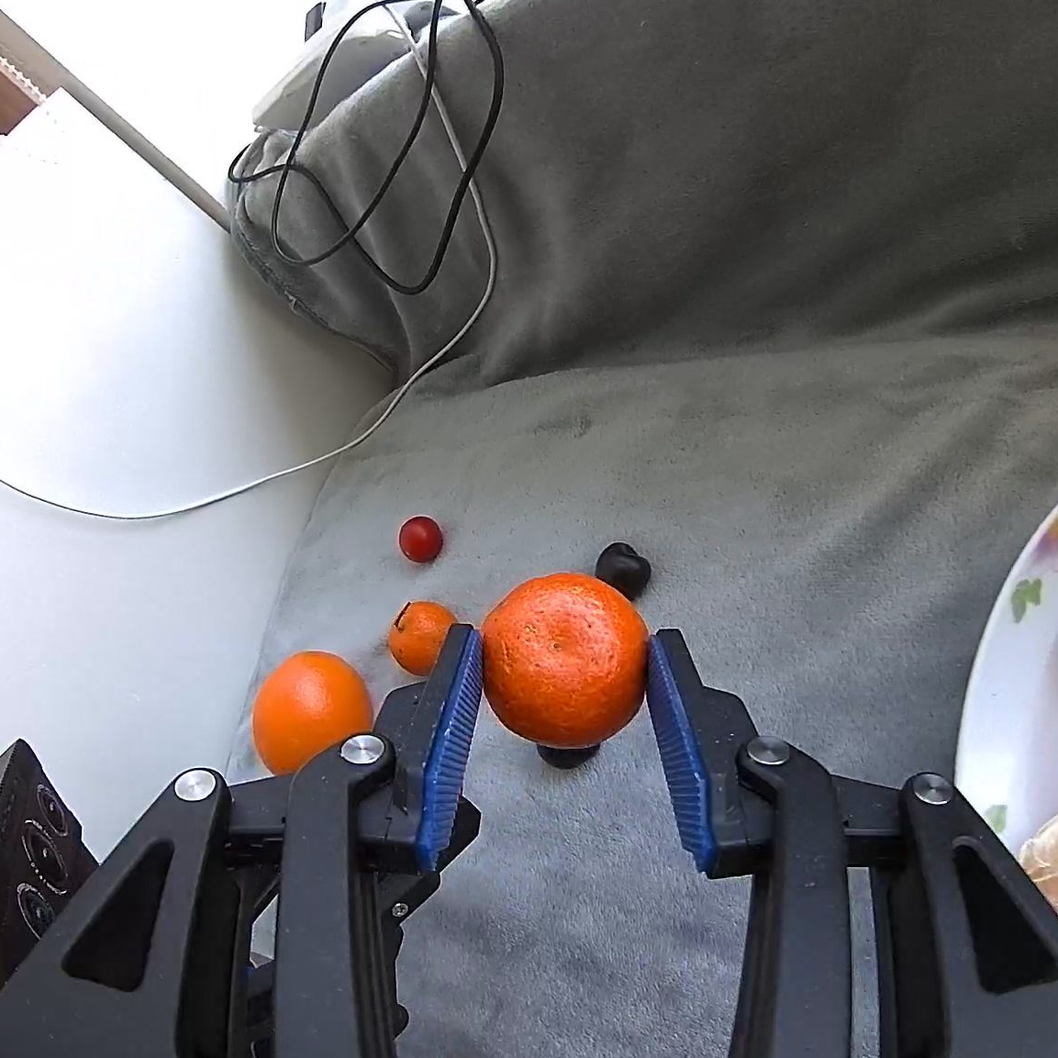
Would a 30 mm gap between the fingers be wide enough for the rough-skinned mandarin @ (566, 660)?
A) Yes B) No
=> B
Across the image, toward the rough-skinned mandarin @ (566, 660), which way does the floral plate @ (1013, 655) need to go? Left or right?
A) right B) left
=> B
